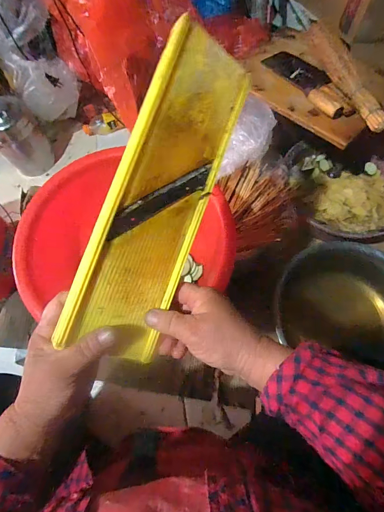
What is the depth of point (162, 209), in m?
0.289
